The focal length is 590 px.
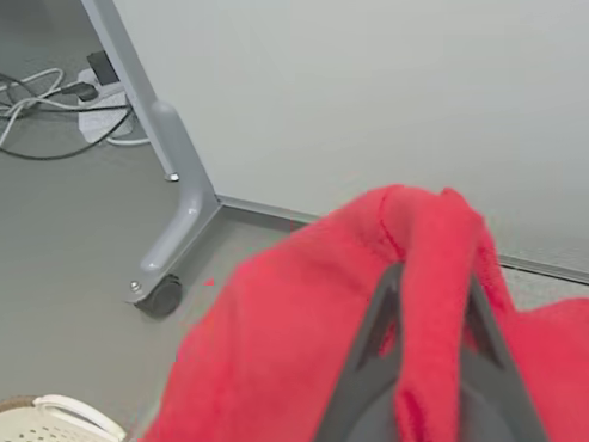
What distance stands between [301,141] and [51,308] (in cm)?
48.0

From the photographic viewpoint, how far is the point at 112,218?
113.3 centimetres

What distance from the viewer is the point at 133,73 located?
841 mm

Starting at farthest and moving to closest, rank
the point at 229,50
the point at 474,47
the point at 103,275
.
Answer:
the point at 103,275 → the point at 229,50 → the point at 474,47

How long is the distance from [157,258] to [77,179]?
1.334 feet

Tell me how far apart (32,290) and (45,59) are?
731 millimetres

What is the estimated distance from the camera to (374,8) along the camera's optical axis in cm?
58.7

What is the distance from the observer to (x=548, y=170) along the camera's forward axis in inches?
23.86

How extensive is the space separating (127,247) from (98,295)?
4.38 inches

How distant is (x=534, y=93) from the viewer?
0.55 meters

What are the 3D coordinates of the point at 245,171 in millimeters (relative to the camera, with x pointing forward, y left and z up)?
(908, 69, 73)

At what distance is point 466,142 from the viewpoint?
64.4 cm

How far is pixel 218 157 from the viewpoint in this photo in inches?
36.06

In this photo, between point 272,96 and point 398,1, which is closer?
point 398,1

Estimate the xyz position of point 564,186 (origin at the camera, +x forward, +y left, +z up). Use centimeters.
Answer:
(61.0, -30.0, 4.0)

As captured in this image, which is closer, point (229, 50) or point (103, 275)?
point (229, 50)

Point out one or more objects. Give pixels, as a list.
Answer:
- red jersey (253, 388)

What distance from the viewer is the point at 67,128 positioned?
1.35 m
